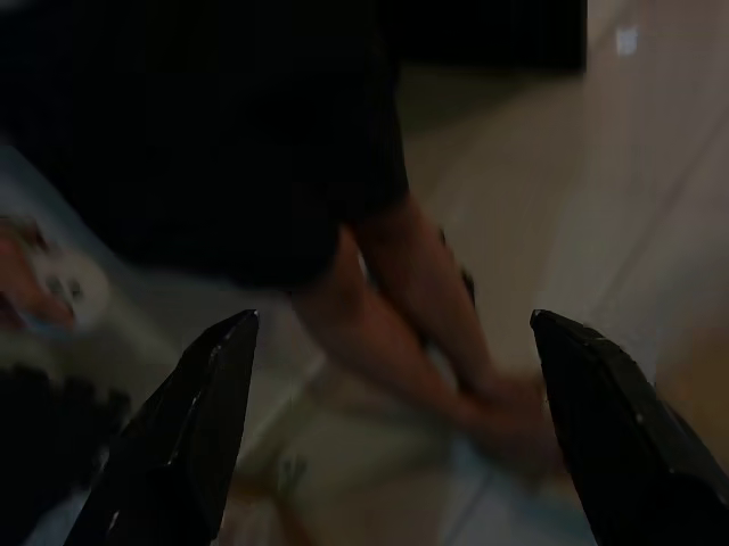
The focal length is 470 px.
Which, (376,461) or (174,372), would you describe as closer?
(174,372)

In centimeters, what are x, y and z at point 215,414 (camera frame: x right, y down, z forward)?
(-2.5, 2.4, 7.8)

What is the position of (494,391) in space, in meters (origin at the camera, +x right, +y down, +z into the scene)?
(0.209, 0.191, 0.744)

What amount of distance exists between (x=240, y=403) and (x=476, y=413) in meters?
0.726

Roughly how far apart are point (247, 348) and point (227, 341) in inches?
0.59

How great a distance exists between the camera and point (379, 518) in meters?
0.822

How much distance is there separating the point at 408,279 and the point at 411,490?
43.8cm

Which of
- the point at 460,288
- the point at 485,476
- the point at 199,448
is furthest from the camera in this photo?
the point at 485,476

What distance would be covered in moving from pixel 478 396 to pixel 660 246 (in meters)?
0.536

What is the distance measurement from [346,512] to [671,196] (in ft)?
3.135

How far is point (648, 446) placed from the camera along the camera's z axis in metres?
0.069

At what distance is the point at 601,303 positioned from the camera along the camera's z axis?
35.89 inches

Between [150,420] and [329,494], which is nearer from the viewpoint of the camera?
[150,420]

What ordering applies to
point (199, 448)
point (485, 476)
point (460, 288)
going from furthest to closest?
point (485, 476) → point (460, 288) → point (199, 448)

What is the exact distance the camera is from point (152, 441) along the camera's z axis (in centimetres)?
6.9

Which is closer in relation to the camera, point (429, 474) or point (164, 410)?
point (164, 410)

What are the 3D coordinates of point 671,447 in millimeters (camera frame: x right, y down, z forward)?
(45, 26, 67)

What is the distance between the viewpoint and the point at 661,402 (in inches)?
2.93

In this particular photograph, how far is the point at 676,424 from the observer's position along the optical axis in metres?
0.071

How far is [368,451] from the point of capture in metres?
0.873

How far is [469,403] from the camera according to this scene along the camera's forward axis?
753mm

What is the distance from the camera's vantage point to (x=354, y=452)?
2.886 feet

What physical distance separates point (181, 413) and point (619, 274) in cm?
102.5
